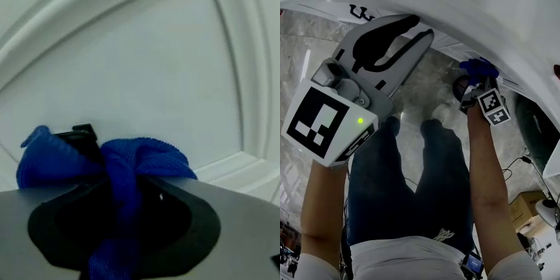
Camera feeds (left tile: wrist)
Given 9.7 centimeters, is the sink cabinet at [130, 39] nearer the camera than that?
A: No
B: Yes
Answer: B
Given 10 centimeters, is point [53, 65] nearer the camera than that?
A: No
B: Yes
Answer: B
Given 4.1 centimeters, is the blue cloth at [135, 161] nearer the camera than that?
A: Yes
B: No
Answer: B
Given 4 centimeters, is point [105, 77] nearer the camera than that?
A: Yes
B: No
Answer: B
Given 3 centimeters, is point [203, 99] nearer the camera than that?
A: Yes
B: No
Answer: B
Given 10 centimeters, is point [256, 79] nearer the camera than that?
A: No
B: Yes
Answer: B
